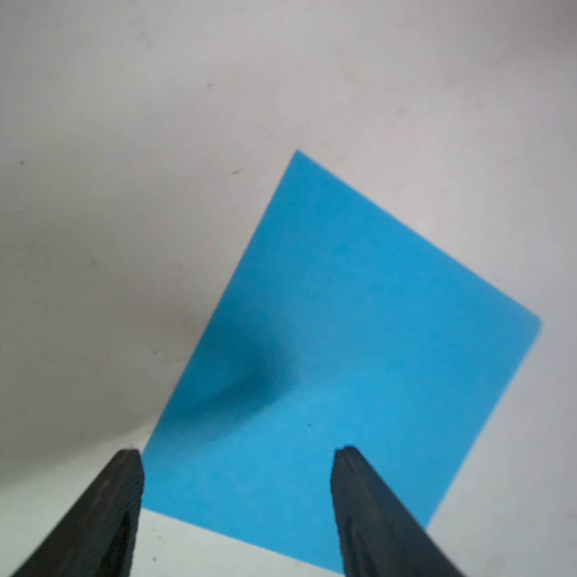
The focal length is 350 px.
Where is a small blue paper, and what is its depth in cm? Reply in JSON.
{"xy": [361, 344], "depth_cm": 11.7}
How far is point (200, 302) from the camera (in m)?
0.103
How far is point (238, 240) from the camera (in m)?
0.102
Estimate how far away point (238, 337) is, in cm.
10.8
